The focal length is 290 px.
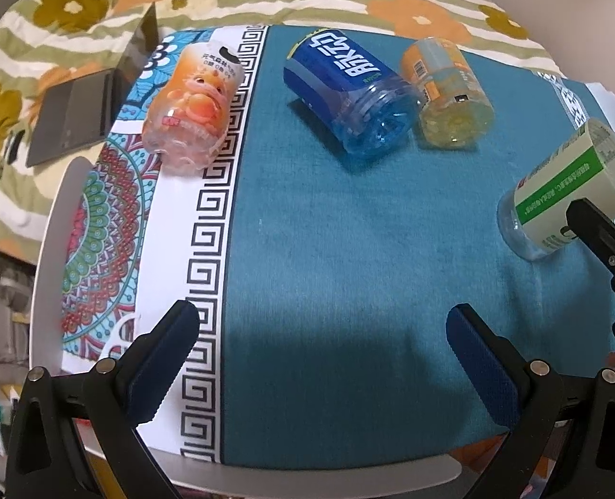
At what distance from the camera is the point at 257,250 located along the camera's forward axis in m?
0.18

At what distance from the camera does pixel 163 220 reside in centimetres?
18.8

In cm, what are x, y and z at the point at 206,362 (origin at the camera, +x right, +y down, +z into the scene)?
(-6.2, 7.0, 16.3)

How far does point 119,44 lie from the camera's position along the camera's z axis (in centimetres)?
51.4

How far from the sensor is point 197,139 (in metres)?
0.16

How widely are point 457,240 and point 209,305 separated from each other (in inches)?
6.79

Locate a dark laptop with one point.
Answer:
(78, 105)

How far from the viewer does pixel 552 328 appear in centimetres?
16.9

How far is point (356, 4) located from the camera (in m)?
0.55

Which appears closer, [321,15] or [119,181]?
[119,181]

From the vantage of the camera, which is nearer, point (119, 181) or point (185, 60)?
point (185, 60)

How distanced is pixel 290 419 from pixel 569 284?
9.75 inches

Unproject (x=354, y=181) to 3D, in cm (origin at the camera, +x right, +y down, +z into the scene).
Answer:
(3.3, -4.8, 20.1)

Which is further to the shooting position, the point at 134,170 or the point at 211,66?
the point at 134,170

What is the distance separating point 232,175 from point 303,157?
53 millimetres

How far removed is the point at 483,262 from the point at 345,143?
0.425 feet

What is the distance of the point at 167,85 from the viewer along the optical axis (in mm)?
157

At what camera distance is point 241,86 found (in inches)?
8.87
